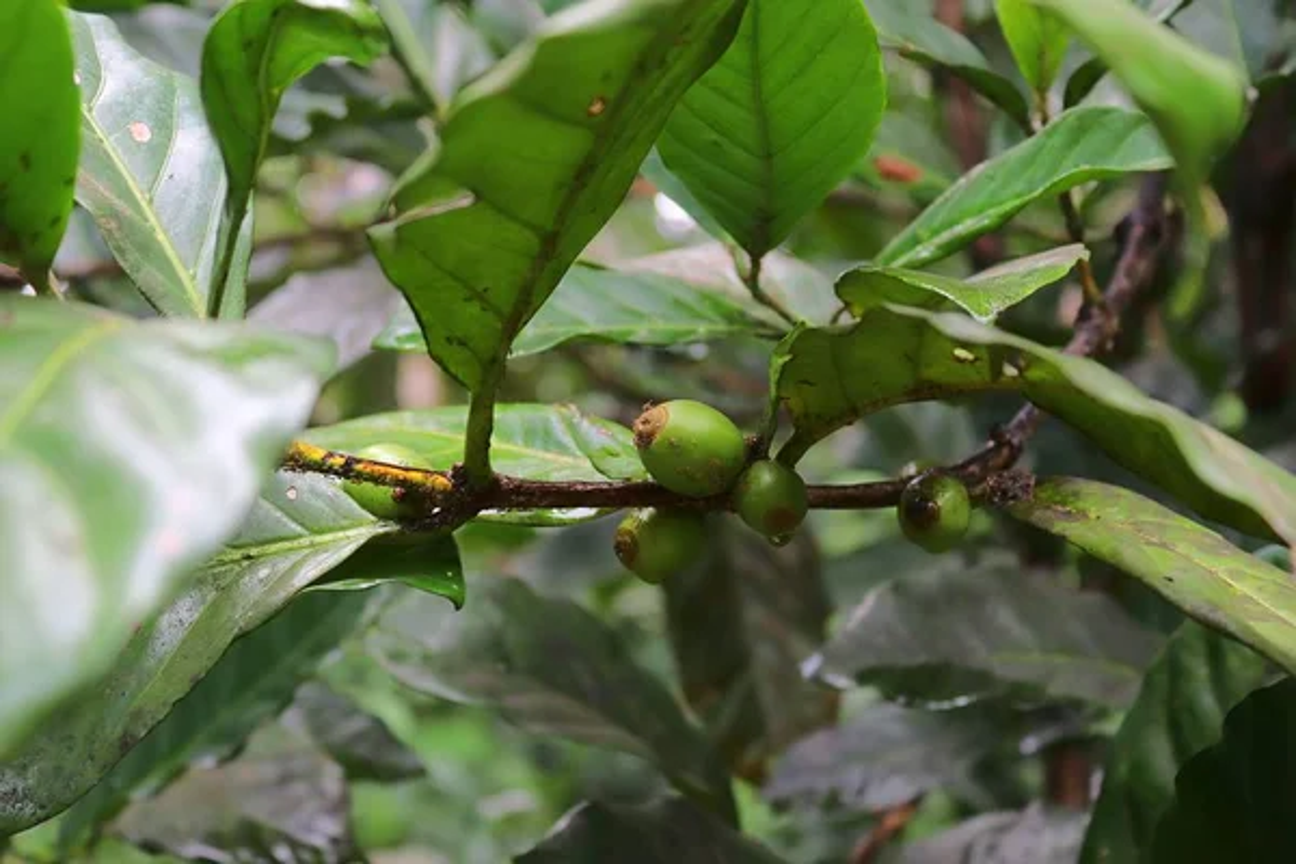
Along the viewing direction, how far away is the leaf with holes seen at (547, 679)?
395 mm
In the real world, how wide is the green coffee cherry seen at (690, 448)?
12 mm
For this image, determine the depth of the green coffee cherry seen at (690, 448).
265 mm
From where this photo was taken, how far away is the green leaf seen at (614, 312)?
322 mm
